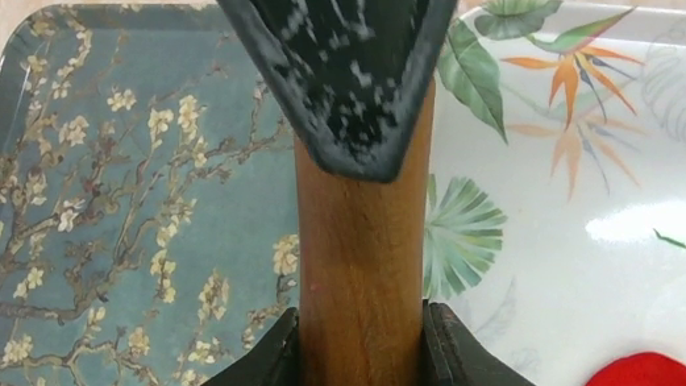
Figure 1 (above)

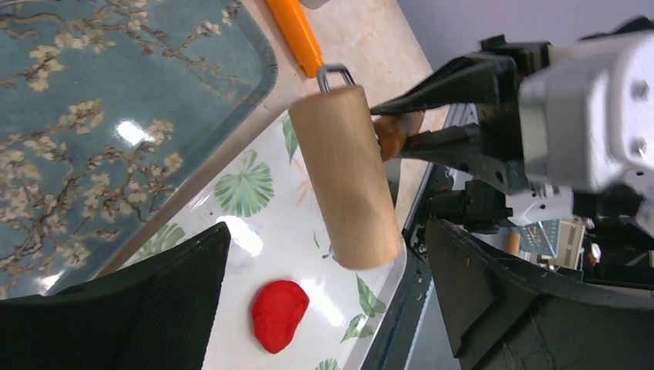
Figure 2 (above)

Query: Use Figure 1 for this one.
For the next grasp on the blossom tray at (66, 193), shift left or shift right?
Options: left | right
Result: left
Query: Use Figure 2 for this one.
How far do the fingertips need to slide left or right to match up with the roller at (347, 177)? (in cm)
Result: 0.7 cm right
